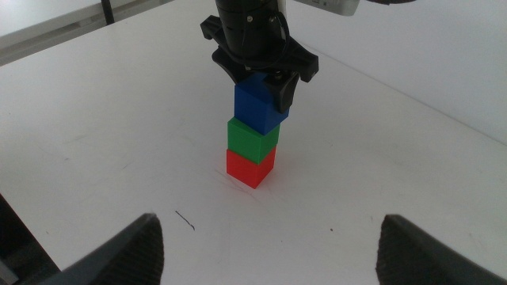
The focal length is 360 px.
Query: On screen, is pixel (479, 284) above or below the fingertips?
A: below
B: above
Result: A: below
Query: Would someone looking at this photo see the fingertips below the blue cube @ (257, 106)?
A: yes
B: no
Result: A: yes
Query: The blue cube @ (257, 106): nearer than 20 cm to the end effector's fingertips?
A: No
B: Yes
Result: A: No
